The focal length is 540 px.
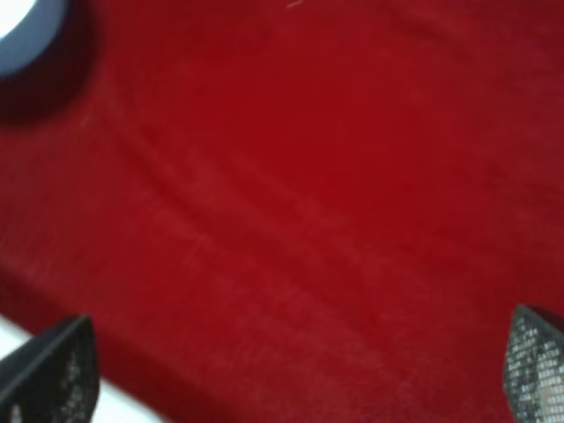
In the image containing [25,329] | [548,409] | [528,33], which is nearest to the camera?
[548,409]

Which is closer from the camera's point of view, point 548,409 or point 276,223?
point 548,409

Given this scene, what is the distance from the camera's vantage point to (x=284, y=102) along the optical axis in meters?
0.371

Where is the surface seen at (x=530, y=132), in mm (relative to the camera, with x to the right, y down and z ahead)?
(172, -56, 378)

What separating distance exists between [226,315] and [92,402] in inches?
10.01

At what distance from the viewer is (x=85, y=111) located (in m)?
0.366

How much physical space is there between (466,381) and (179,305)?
0.654 feet

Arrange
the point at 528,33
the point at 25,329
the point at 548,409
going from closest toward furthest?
1. the point at 548,409
2. the point at 25,329
3. the point at 528,33

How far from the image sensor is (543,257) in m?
0.373

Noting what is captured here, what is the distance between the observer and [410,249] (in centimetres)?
36.9

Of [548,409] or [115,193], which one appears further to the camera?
[115,193]

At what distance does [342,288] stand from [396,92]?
141 millimetres

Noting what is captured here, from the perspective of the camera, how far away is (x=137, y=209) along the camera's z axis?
0.363 meters

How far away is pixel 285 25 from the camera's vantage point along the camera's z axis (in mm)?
374

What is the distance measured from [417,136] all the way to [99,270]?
0.235 meters

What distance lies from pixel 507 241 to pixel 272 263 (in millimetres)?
162

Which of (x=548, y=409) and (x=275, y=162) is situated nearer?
(x=548, y=409)

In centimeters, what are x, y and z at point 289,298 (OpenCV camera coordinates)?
(0.4, 5.8, 36.3)

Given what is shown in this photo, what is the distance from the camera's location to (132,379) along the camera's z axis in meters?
0.355

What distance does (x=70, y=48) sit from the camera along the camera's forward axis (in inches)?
14.49

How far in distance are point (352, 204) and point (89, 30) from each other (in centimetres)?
21.6

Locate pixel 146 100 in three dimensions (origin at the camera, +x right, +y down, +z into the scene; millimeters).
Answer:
(-93, -76, 368)

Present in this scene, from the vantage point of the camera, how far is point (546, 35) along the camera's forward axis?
0.382 metres
